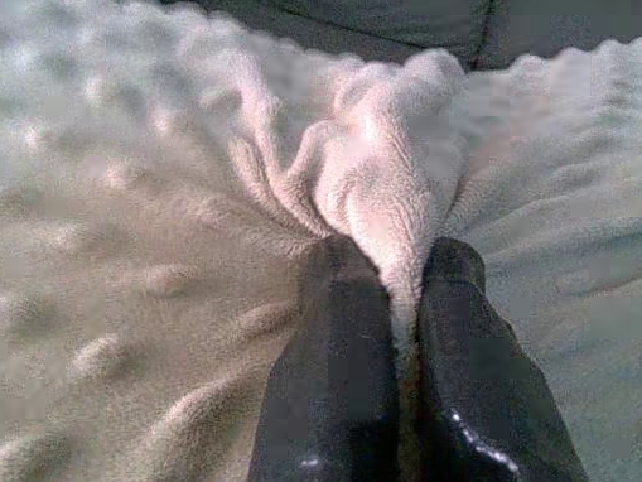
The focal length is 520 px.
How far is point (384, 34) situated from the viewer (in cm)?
94.0

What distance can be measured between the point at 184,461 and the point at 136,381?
0.015 m

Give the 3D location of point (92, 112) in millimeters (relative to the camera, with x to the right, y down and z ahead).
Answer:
(-51, -29, 119)

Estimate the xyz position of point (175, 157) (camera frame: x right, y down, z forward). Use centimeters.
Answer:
(-3.2, -1.8, 11.5)

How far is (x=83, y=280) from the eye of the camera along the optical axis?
9.3 cm

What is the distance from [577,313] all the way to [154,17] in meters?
0.144

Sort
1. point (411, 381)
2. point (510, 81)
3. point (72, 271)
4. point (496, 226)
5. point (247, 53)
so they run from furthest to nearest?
point (510, 81) > point (247, 53) > point (496, 226) > point (72, 271) > point (411, 381)

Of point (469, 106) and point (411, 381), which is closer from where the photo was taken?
point (411, 381)

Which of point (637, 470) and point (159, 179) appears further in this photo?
point (159, 179)

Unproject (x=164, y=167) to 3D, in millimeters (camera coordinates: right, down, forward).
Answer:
(-33, -16, 113)

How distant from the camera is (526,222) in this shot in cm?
12.0

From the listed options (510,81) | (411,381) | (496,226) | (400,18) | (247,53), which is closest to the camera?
(411,381)

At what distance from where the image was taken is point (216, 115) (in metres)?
0.127

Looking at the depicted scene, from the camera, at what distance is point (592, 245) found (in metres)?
0.116

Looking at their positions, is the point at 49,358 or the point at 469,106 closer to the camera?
the point at 49,358

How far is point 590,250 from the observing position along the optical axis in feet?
0.379

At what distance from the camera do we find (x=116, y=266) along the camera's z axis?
96mm

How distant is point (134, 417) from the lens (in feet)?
0.260

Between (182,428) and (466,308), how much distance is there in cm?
4.5

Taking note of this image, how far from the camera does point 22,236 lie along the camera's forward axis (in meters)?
0.095

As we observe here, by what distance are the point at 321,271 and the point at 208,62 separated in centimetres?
8.8

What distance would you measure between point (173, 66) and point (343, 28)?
0.880 m
